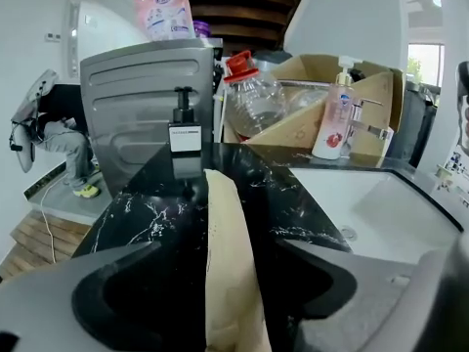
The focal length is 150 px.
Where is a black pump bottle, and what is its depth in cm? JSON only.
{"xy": [185, 133], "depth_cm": 29.4}
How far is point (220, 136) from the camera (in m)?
0.515
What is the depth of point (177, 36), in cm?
38.5
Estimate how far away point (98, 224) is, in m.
0.128
